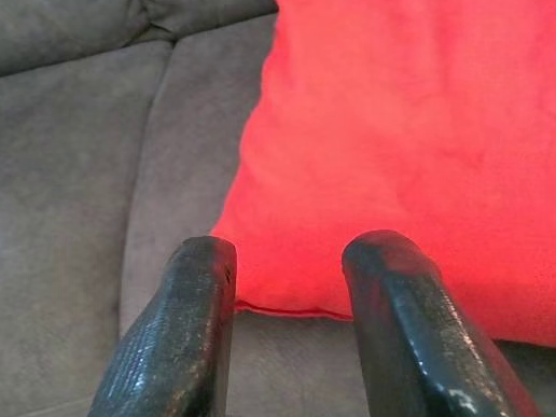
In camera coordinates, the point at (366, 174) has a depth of 25.6 cm.
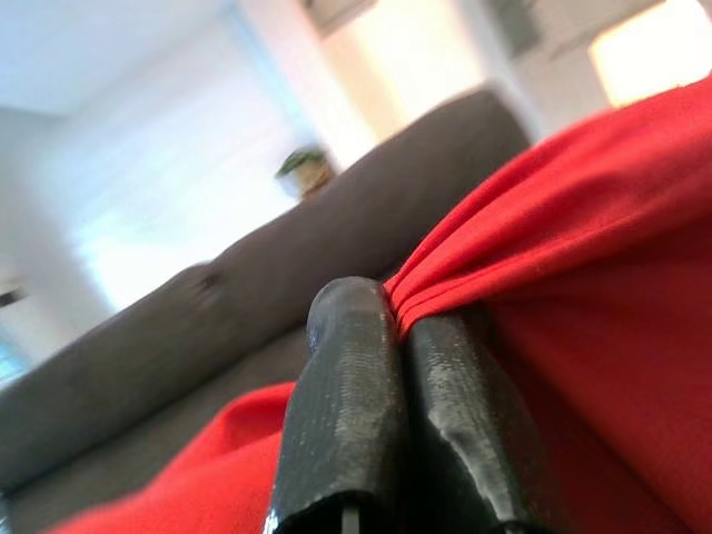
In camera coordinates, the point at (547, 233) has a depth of 7.5 cm.
